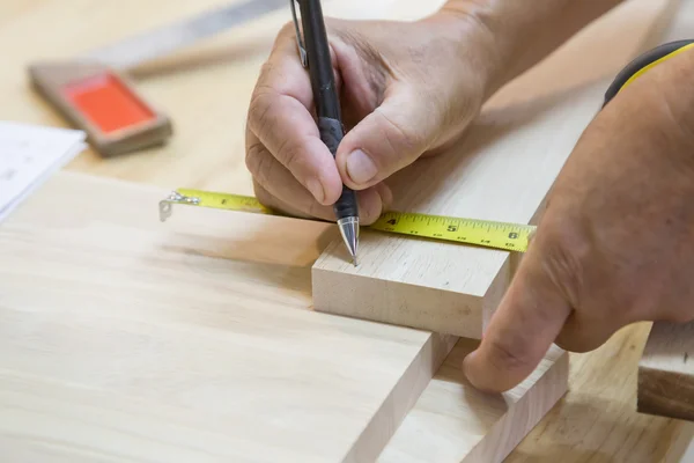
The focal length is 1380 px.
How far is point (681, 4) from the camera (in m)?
0.768
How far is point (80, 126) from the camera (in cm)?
72.4
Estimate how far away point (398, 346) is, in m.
0.539
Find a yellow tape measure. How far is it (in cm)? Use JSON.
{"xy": [385, 220], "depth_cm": 58.8}
